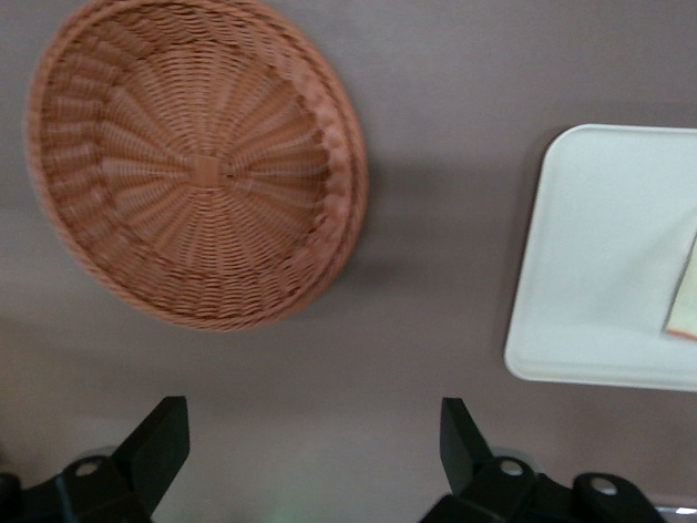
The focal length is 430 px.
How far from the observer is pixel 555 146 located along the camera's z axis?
0.384m

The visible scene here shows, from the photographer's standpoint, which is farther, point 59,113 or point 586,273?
point 586,273

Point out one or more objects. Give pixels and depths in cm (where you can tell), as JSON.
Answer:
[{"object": "sandwich", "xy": [686, 300]}, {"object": "tray", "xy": [596, 262], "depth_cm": 42.0}]

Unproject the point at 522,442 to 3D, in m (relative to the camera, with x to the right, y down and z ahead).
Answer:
(0.209, 0.217, 0.509)

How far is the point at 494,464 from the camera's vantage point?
0.106 metres

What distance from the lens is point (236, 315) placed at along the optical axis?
42.0 centimetres

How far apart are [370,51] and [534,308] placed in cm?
29.7

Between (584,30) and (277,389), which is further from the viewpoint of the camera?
(277,389)

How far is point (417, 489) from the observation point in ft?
1.794

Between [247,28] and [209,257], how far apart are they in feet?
0.701

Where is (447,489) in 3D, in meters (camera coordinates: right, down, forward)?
(0.126, 0.292, 0.544)

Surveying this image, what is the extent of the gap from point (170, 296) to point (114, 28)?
23.7cm

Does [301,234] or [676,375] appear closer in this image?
[301,234]

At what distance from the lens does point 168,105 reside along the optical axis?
1.278 feet

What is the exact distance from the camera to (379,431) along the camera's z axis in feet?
1.698

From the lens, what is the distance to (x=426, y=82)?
0.376 m

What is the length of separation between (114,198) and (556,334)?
1.550 feet

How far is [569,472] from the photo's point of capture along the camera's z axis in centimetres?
52.2
